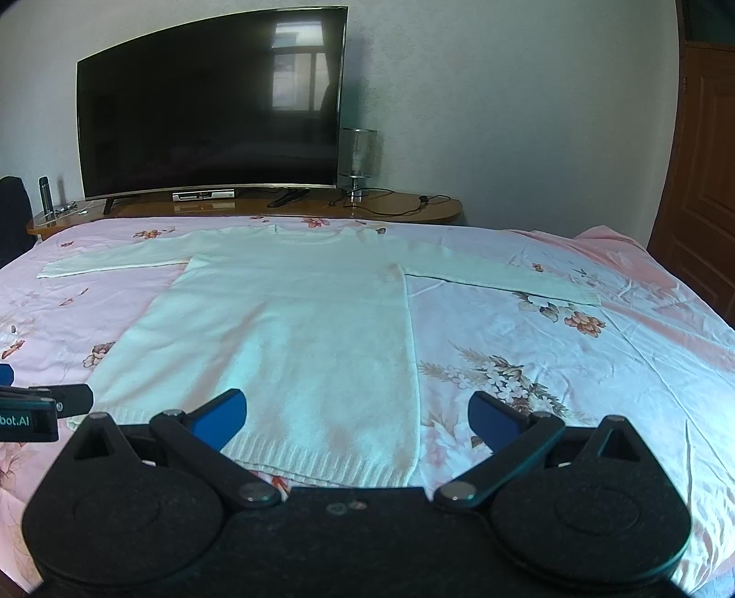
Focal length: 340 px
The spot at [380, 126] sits 129.1 cm from the camera.
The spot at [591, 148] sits 122.9 cm from the camera.
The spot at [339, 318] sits 45.7 cm from the camera.
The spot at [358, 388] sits 35.4 cm from the camera.
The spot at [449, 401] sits 34.7 cm from the camera.
